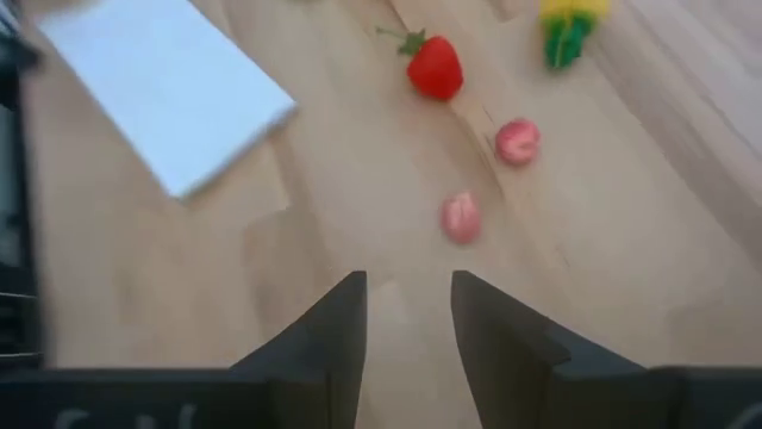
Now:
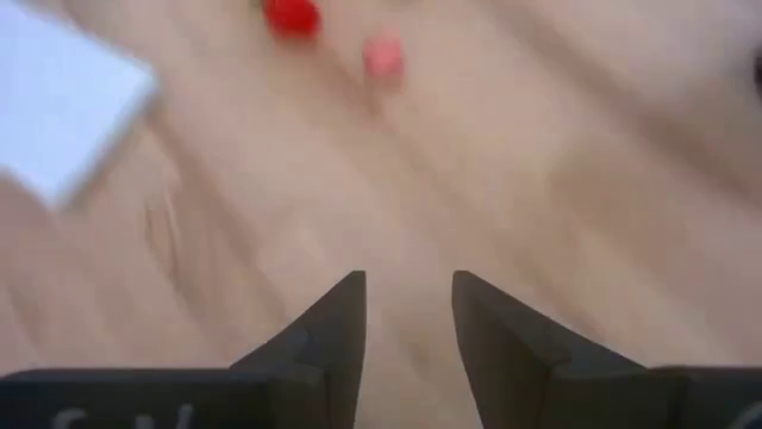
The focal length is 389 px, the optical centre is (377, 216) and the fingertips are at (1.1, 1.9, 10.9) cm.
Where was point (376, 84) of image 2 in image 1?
[503, 164]
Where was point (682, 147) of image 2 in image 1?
out of view
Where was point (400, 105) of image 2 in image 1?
[522, 190]
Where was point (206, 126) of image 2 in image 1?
[322, 164]
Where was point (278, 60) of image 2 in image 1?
[407, 116]
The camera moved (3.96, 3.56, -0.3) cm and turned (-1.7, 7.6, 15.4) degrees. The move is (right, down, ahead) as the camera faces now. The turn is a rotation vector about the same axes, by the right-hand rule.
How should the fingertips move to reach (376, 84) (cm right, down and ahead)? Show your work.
Match in image 1: (503, 164)
Lens distortion: small
Without the rotation = (503, 164) rotated by (1.7, -7.6, -15.4) degrees = (430, 130)
Parallax in x = 430 - 376 = 54 px
Pixels from centre = 430 - 377 = 53 px
Depth = (focal length * move right - pixels from centre * move ahead) / parallax = (389 * 3.96 - 53 * (-0.3)) / 54 = (1540.44 - (-15.9)) / 54 = 1556.34 / 54 = 28.8 cm
Right of the camera = (x - centre x) * depth / focal length = (376 - 377) * 28.8 / 389 = -0.1 cm
Down from the camera = (y - centre y) * depth / focal length = (84 - 216) * 28.8 / 389 = -9.8 cm
Offset = (right, down, depth) - fingertips = (-0.1, -9.8, 28.8) - (1.1, 1.9, 10.9) = (-1.2, -11.7, 17.9) cm
Between the fingers? no
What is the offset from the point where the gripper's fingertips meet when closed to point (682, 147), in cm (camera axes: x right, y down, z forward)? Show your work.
Match in image 1: out of view, so can't triangulate
Depth: about 25.9 cm
Right of the camera: about 20.6 cm
Down from the camera: about -4.7 cm
Offset = (right, down, depth) - fingertips = (20.6, -4.7, 25.9) - (1.1, 1.9, 10.9) = (19.5, -6.6, 15.0) cm
Between the fingers? no
